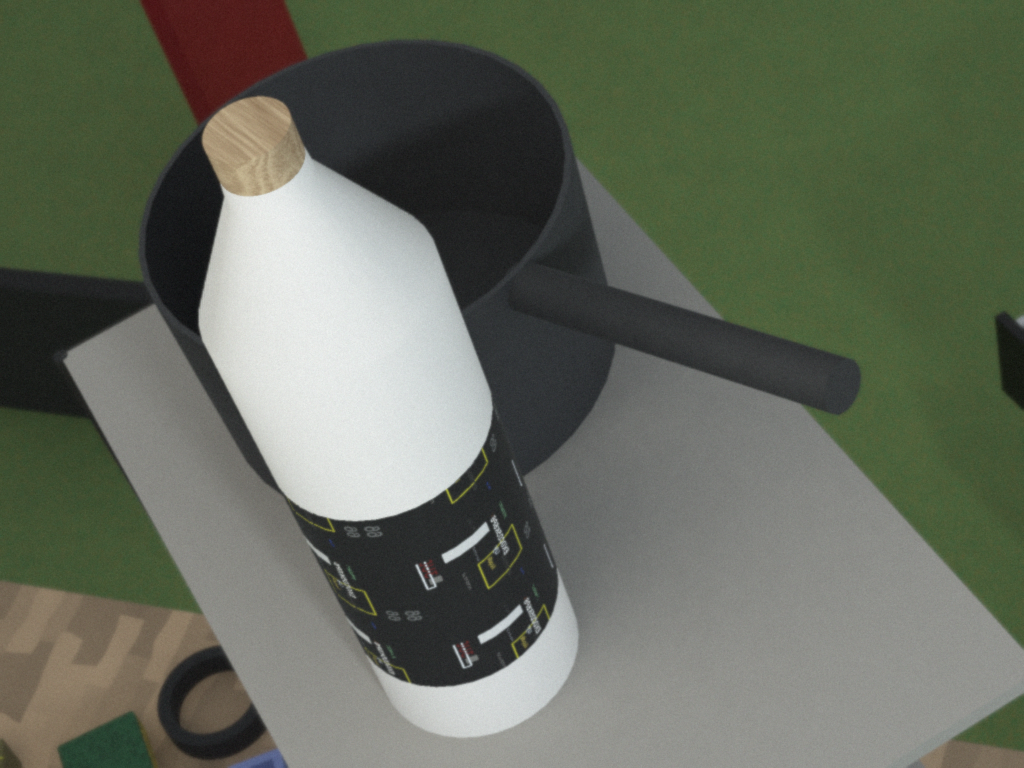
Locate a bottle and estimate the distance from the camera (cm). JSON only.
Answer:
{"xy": [381, 431], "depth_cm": 75.6}

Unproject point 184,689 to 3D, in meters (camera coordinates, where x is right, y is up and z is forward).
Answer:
(-0.282, -0.263, 1.872)

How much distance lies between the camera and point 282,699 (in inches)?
37.02

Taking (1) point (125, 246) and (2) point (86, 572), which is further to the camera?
(1) point (125, 246)

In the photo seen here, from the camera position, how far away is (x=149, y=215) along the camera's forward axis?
987 millimetres

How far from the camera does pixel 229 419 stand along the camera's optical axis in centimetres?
98.3

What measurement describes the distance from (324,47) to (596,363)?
8.957 feet

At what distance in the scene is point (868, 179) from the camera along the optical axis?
3.161 metres

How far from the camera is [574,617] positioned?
925 mm

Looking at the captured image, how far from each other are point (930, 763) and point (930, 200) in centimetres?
156.2

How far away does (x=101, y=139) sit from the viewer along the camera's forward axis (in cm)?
362.9

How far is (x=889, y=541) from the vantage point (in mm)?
919

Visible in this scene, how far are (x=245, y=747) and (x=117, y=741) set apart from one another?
10.8 centimetres

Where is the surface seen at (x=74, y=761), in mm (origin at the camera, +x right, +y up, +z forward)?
(-368, -317, 1825)

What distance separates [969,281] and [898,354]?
15.7 cm

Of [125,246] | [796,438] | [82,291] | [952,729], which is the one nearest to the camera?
[952,729]

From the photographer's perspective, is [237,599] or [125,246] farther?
[125,246]

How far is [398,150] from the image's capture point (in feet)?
3.529
